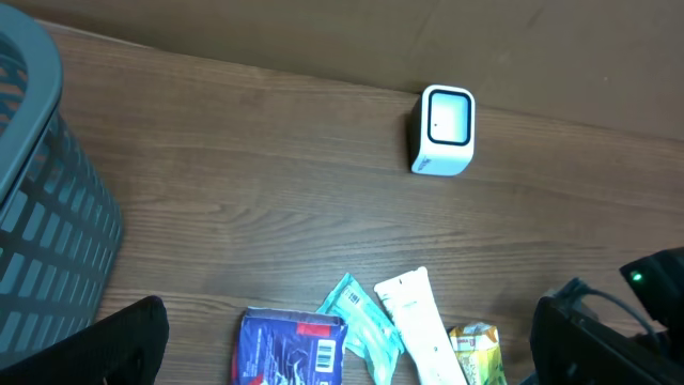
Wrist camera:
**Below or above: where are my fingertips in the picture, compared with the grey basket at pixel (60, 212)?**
Below

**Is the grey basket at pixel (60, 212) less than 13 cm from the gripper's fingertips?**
No

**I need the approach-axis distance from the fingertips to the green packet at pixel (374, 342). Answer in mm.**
236 mm

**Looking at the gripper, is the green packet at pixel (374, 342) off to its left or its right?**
Right

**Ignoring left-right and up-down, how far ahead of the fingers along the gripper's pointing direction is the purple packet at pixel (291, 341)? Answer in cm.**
20.0 cm

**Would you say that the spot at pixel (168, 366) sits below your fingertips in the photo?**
Yes

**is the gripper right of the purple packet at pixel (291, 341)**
Yes

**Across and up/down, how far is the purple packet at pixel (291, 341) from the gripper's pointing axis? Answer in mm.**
Left 58 mm, then down 242 mm

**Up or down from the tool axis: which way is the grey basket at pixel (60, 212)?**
Down

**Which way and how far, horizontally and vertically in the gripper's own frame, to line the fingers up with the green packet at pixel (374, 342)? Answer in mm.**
Right 39 mm, then down 286 mm

